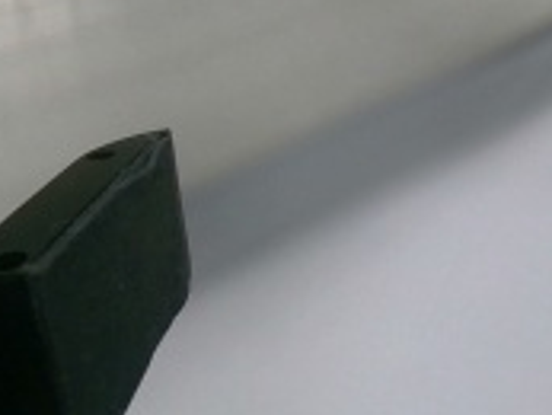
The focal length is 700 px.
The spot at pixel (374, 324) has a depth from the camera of 28 cm.
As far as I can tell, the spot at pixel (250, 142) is 31 cm from the camera.
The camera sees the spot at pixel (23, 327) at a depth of 7 cm.
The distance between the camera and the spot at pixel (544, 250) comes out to 31 cm.
